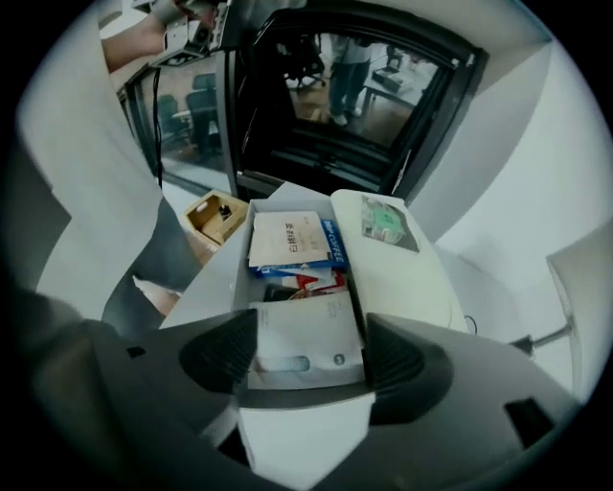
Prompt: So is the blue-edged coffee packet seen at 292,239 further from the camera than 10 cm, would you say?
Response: yes

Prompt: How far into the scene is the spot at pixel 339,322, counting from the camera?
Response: 14.2 cm

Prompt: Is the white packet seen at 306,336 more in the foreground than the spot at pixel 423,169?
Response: yes

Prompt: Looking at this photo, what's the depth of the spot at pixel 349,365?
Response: 11.8 cm

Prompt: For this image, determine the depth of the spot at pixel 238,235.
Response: 22.2 cm

